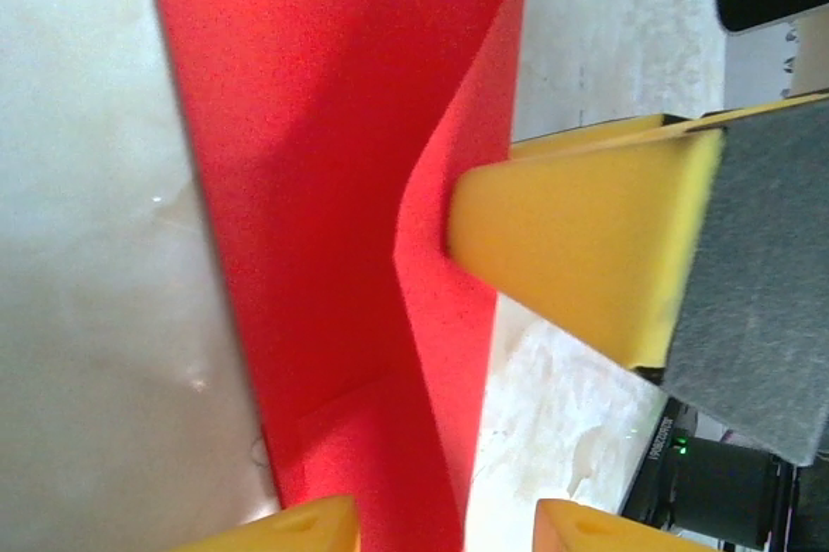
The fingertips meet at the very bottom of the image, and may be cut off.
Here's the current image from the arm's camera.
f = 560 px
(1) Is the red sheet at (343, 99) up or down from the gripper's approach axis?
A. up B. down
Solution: A
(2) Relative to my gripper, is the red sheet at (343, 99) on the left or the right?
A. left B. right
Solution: A
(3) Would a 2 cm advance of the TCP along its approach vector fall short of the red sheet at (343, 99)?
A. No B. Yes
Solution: B
